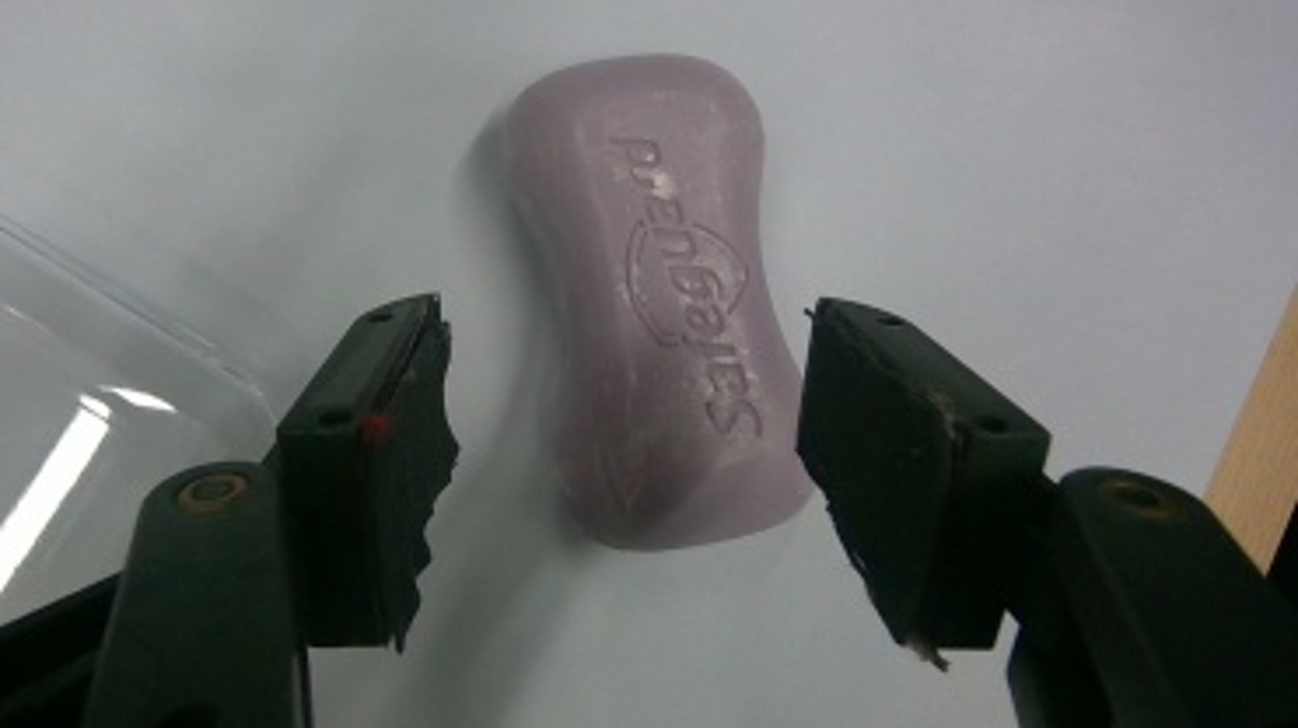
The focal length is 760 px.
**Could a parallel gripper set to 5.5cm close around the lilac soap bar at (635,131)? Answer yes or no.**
Yes.

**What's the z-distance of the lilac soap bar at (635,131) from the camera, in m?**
Somewhere near 0.137m.

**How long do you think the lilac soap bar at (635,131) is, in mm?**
Best guess, 89mm.

